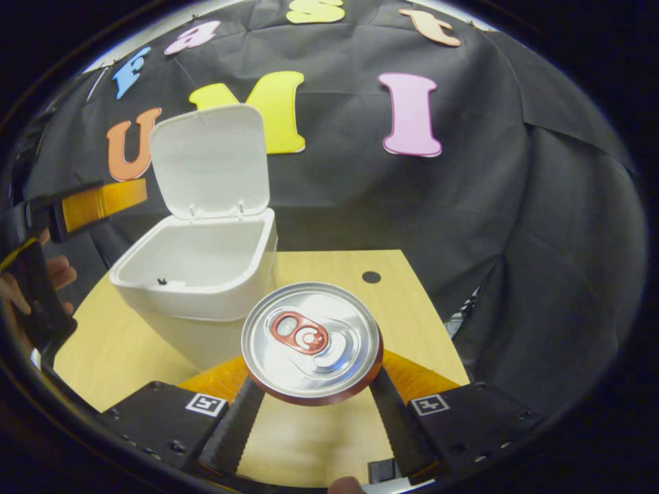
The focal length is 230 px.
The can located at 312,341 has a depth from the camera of 89 millimetres.
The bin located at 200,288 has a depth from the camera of 168 millimetres.
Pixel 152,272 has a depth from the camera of 243 millimetres.
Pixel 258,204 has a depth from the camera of 320 millimetres.
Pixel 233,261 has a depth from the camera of 359 millimetres.
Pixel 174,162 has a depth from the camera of 247 millimetres.
